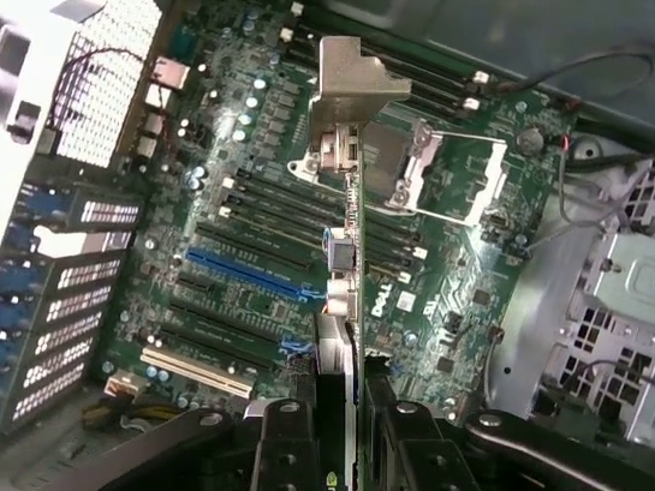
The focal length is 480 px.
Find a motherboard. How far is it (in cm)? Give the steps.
Position in the image: (220, 298)
Edges: (121, 170), (511, 293)
Span in pixels = √((511 − 121)² + (293 − 170)²) = 409 px
Actual span ≈ 30.2 cm
Depth = focal length × actual span ÷ span in pixels = 480 × 30.2 ÷ 409 = 35.4 cm
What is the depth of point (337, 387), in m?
0.136
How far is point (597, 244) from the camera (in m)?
0.367
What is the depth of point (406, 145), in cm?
35.3
